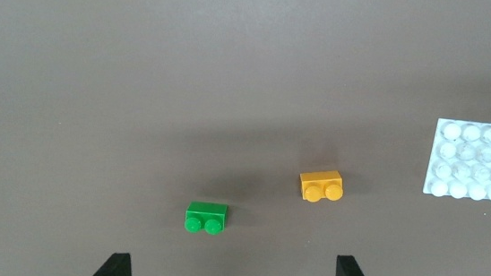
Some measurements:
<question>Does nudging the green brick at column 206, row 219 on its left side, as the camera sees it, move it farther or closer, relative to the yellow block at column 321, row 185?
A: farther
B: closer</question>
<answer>B</answer>
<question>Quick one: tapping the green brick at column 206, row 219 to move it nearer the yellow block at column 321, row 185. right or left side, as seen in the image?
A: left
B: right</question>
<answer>A</answer>
